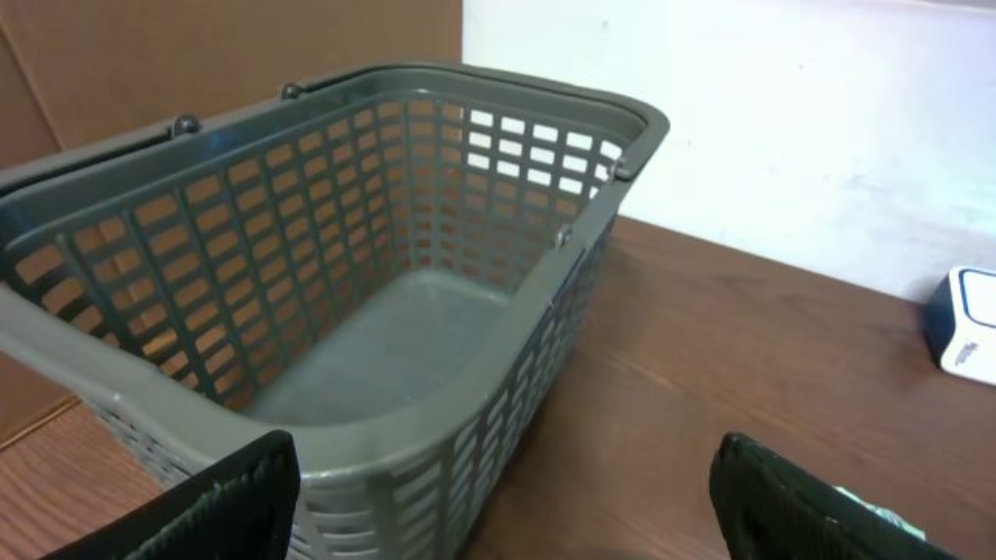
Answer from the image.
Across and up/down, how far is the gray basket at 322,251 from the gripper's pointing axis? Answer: 178mm to the left; 123mm down.
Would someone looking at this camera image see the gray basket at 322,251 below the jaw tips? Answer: No.
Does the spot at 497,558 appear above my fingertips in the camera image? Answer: No.
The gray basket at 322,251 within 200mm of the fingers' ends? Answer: No.
